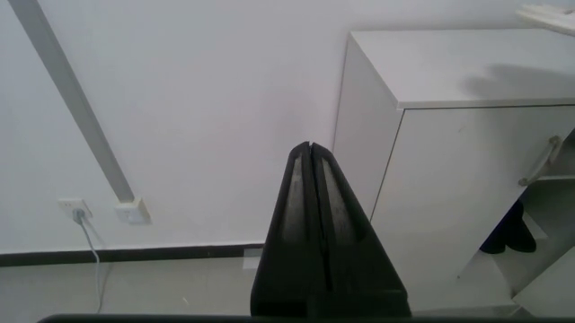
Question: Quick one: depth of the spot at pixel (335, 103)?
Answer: 622 millimeters

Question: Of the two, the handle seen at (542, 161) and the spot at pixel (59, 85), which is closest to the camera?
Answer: the handle seen at (542, 161)

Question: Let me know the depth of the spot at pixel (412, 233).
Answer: 490 millimeters

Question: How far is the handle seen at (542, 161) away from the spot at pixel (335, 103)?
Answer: 355 millimeters

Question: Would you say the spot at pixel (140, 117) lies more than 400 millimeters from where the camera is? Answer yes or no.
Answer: yes

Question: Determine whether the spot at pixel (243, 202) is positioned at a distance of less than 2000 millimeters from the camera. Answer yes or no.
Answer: yes

